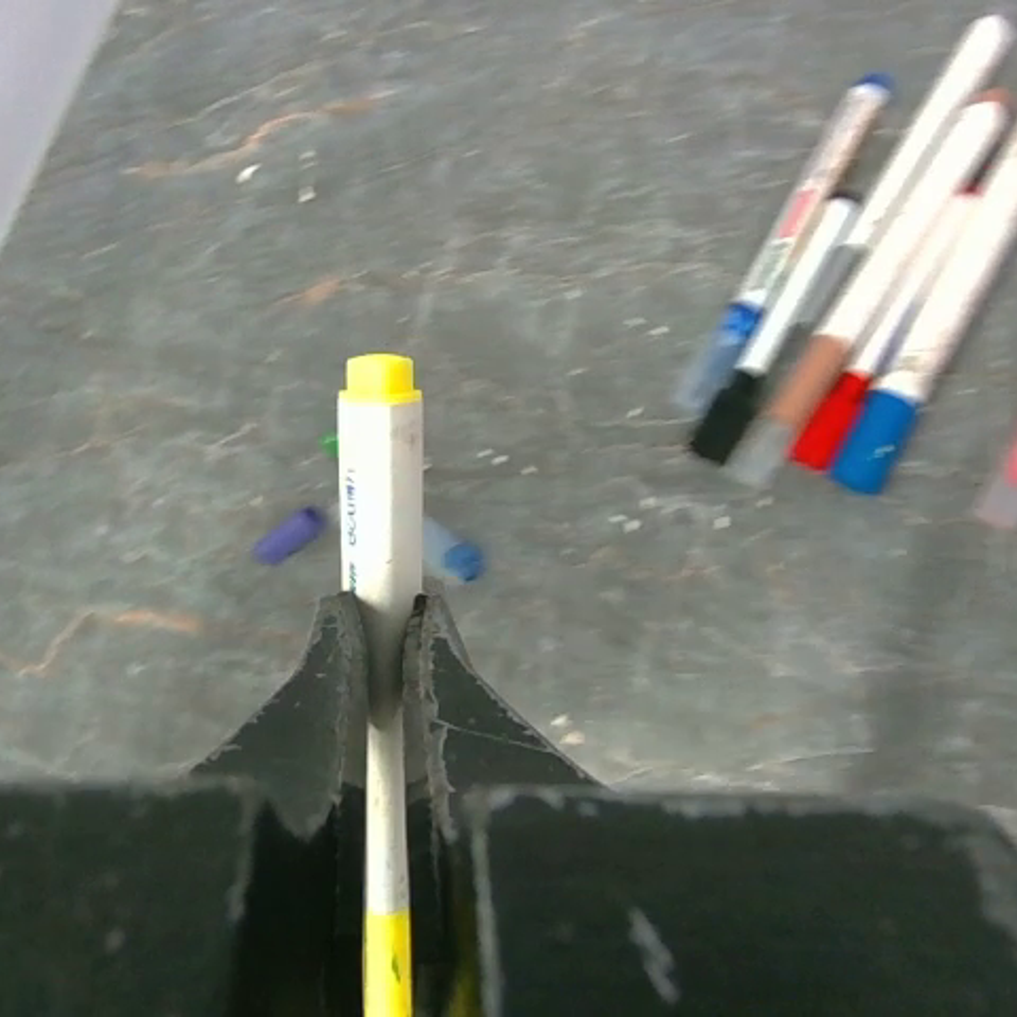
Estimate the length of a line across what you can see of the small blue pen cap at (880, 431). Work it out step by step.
Actual span ≈ 3.3 cm
Opposite edges: (850, 490), (899, 396)
Span in the image = √((899 − 850)² + (490 − 396)²) = 106 px
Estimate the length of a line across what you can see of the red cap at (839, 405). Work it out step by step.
Actual span ≈ 3.4 cm
Opposite edges: (806, 465), (858, 373)
Span in the image = √((858 − 806)² + (465 − 373)²) = 106 px
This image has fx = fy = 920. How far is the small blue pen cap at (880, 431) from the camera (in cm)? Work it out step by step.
Distance from the camera = focal length × actual span / span in the image = 920 × 3.3 / 106 = 28.6 cm
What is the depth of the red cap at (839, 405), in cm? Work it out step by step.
Distance from the camera = focal length × actual span / span in the image = 920 × 3.4 / 106 = 29.5 cm
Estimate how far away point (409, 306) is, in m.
0.405
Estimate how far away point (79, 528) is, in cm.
47.9
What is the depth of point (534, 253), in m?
0.380
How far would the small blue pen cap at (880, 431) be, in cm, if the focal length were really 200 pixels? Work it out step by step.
Distance from the camera = focal length × actual span / span in the image = 200 × 3.3 / 106 = 6.2 cm
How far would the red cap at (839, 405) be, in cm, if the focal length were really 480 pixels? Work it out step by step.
Distance from the camera = focal length × actual span / span in the image = 480 × 3.4 / 106 = 15.4 cm
